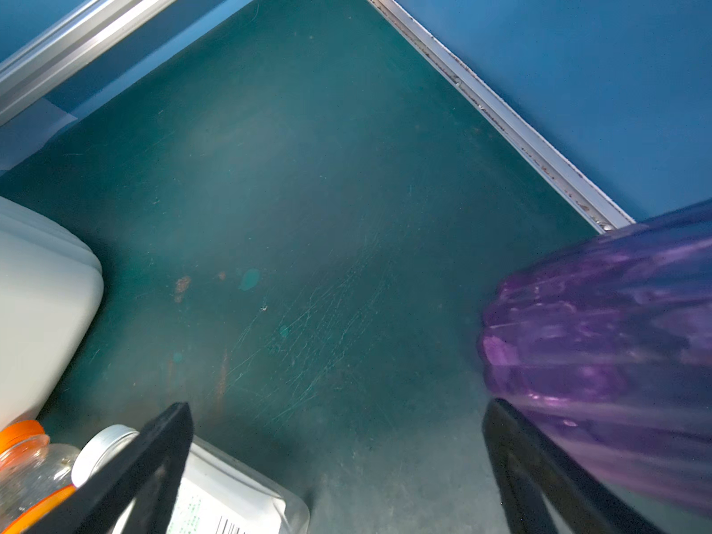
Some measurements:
How far is point 464,94 from point 471,406, in cm? Number only.

23.5

i need the depth for point 471,406
I need it in cm. Number only.

20.4

Need depth of point 66,367 from the camera. I need it in cm. Number only.

26.0

depth from camera for point 276,331
I need it in cm. Number only.

23.8

Point 23,456 is how far from the camera, in cm? Number only.

20.0

Please determine how far apart point 140,122 and point 276,331 are. I need it in cm. Number only.

30.9

What distance separates point 464,94 from the camera, in cm? Number only.

26.6

